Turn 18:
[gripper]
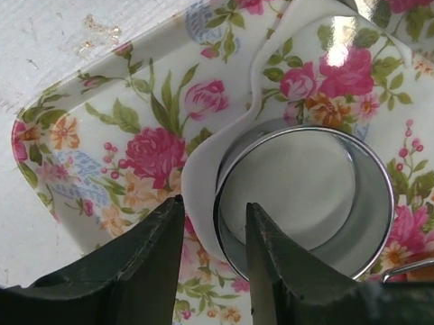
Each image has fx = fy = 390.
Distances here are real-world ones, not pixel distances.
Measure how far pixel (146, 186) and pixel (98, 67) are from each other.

2.2 in

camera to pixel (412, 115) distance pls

7.0 in

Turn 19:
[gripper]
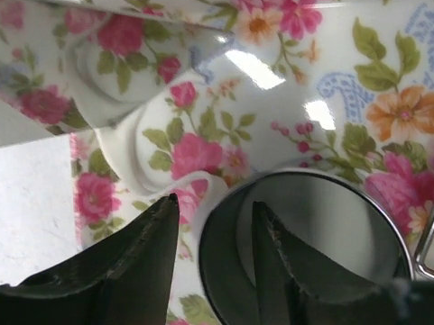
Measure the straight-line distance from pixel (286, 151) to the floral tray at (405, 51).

2.2 in

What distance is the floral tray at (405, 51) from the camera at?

5.3 in

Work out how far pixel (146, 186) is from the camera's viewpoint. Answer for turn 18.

7.1 in

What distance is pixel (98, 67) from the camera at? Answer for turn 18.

6.1 in

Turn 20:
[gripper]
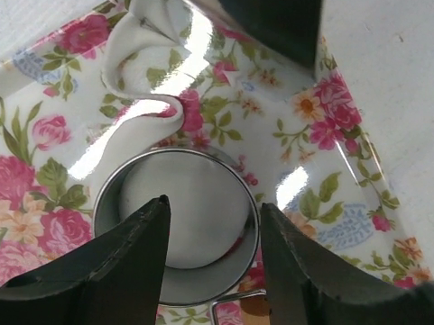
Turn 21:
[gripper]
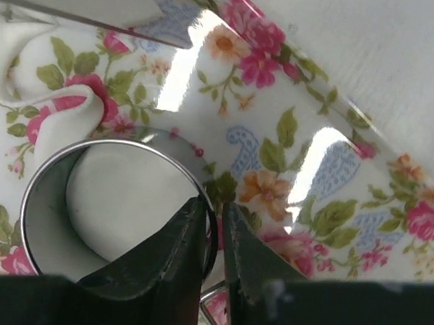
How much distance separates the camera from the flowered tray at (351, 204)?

6.5 in

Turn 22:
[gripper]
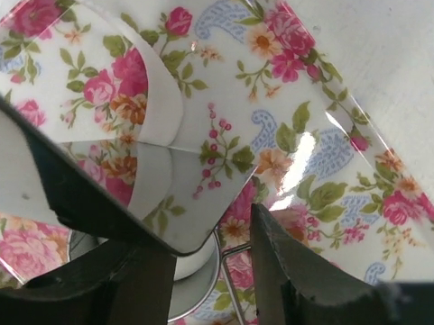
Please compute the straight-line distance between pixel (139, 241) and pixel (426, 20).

6.9 in

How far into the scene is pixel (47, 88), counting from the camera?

7.7 in

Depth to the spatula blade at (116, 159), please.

7.6 in

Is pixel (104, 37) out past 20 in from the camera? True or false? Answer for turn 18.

false

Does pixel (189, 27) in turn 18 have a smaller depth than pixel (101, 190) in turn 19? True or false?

true

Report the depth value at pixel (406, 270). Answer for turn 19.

5.5 in

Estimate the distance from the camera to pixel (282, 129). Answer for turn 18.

6.7 in

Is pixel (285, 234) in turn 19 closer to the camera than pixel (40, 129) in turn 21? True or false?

true

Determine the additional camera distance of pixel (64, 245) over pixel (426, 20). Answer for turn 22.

1.1 in

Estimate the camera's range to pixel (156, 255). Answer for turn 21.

3.6 in

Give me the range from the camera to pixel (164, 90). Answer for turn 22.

7.7 in

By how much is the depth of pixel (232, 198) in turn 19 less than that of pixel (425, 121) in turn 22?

1.4 in

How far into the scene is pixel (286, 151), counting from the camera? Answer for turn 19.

6.1 in

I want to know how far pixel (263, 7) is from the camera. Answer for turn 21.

5.9 in

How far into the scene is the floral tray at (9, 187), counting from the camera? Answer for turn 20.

7.8 in

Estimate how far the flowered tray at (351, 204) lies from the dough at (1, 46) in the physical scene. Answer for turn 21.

6.2 in

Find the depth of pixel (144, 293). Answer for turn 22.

3.6 in

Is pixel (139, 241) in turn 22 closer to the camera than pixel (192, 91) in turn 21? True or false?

true

